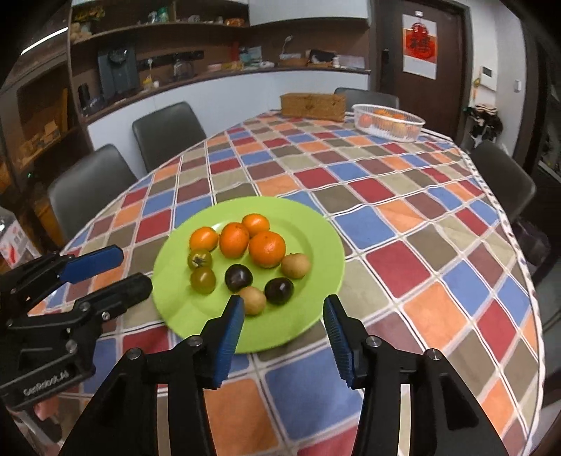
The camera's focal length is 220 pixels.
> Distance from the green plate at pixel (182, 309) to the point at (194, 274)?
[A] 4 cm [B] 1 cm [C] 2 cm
[A] 4 cm
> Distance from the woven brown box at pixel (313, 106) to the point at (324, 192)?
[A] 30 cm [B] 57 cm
[B] 57 cm
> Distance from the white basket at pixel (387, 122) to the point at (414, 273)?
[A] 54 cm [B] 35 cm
[A] 54 cm
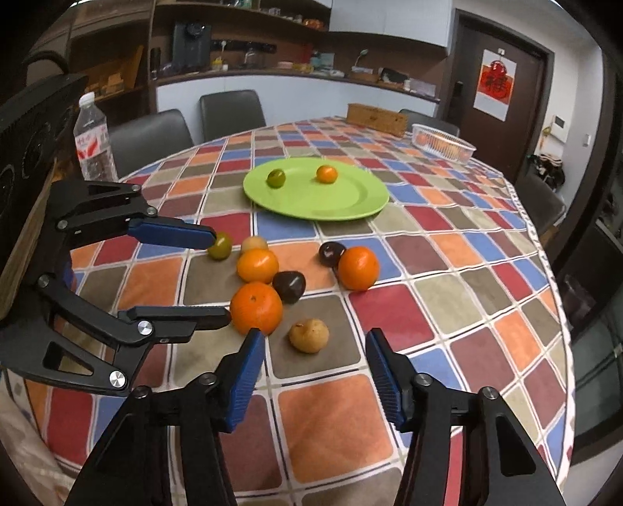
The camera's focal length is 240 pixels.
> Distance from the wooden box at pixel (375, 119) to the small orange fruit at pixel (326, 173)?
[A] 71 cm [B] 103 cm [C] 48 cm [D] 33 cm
[A] 71 cm
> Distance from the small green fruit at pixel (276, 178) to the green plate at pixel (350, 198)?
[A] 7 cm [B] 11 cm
[B] 11 cm
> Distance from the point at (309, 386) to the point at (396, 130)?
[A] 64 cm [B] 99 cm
[B] 99 cm
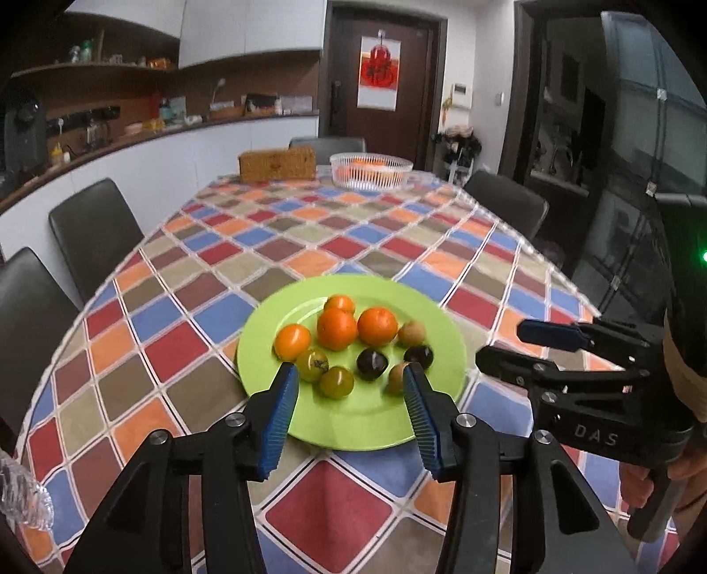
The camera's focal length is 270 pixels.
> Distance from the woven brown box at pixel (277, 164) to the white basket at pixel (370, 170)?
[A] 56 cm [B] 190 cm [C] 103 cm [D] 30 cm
[D] 30 cm
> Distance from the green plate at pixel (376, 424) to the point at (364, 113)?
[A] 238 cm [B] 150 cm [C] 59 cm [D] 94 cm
[A] 238 cm
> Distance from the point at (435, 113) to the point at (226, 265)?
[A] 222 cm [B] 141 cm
[A] 222 cm
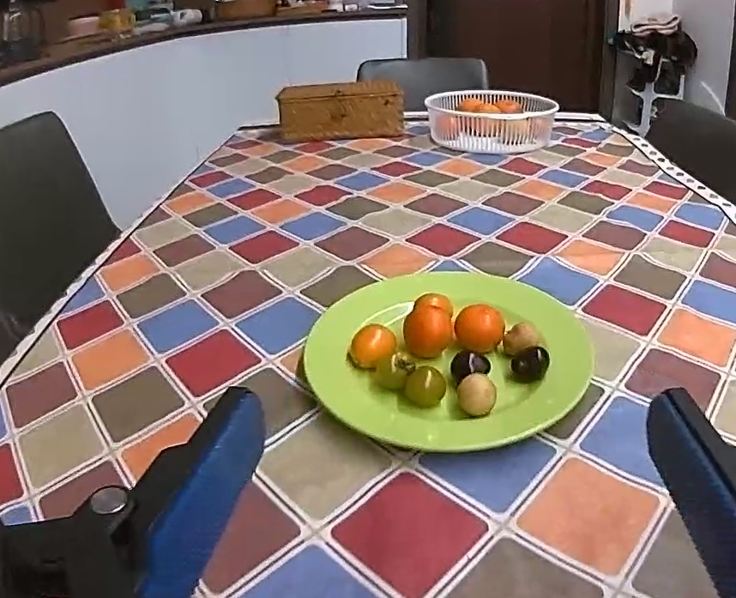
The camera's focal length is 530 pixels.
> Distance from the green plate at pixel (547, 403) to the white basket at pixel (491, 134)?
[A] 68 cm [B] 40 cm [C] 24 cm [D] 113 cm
[A] 68 cm
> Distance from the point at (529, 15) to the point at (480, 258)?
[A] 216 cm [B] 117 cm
[A] 216 cm
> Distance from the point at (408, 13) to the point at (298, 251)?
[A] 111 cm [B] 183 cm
[B] 183 cm
